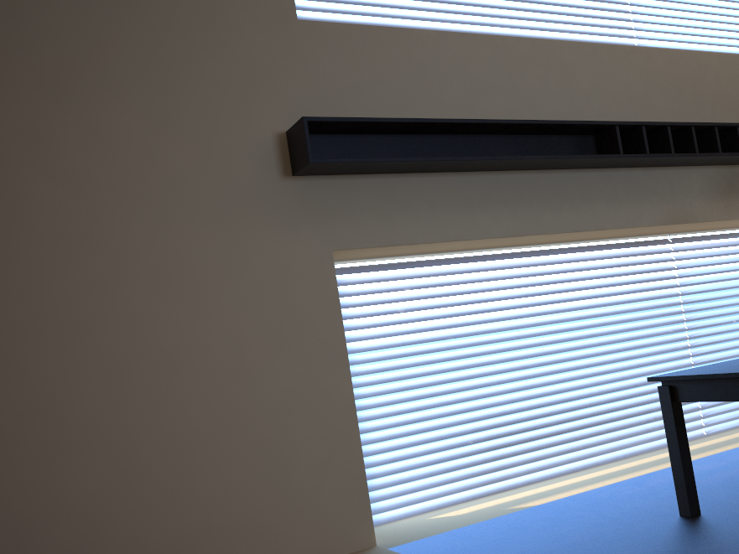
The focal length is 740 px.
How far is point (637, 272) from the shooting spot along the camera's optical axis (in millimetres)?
4944

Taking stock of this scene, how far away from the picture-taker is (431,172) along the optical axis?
152 inches

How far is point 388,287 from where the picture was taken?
4.06m

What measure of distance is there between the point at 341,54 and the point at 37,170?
1.57 meters

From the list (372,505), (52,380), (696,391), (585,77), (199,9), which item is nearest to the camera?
(52,380)

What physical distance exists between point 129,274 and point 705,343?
3919mm

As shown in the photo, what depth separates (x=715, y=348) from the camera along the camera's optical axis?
17.1 ft

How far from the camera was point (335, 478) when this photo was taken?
3.36 meters

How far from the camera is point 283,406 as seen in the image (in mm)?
3300

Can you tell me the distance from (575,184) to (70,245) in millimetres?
2774

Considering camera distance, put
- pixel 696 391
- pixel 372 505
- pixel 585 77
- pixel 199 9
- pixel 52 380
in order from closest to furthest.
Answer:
1. pixel 52 380
2. pixel 696 391
3. pixel 199 9
4. pixel 372 505
5. pixel 585 77

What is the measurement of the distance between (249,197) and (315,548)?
161 cm

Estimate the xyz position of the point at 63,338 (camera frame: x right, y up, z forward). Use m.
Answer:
(-1.22, -0.24, 2.92)

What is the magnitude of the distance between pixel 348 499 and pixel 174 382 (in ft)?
3.18

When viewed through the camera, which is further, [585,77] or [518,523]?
[585,77]

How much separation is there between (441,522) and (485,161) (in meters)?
1.83

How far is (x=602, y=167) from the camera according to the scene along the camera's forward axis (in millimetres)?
4422

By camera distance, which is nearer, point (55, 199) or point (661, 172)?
point (55, 199)

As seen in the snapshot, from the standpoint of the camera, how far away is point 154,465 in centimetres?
300

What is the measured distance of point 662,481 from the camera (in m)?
3.86

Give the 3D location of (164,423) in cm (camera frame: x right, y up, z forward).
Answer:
(-85, -61, 305)

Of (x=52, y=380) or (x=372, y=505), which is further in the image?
(x=372, y=505)

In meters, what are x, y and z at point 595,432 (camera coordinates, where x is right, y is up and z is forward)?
(1.39, -0.96, 4.57)
